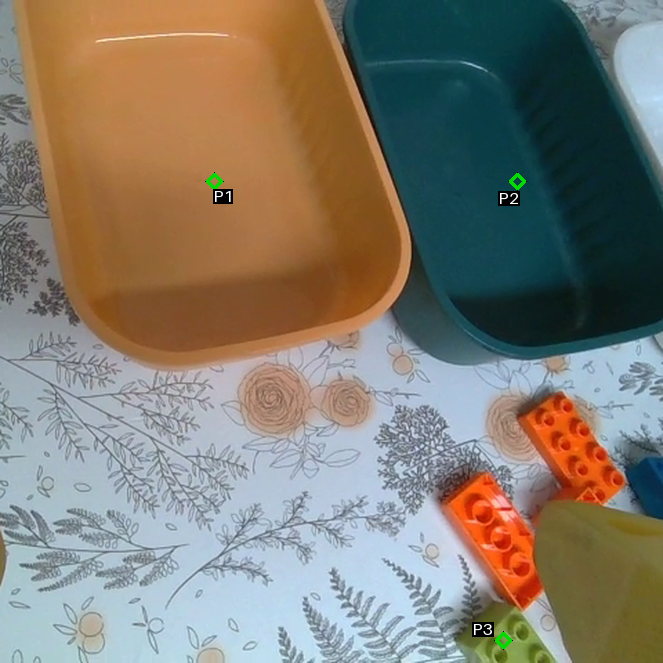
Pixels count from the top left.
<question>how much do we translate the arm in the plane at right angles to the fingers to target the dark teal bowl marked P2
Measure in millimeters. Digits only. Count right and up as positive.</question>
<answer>+176, +4</answer>
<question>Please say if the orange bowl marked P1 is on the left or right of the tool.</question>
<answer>left</answer>
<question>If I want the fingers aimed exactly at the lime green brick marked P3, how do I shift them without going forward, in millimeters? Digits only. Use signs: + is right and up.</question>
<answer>+117, -176</answer>
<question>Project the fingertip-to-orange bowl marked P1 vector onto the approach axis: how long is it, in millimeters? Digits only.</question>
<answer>263</answer>
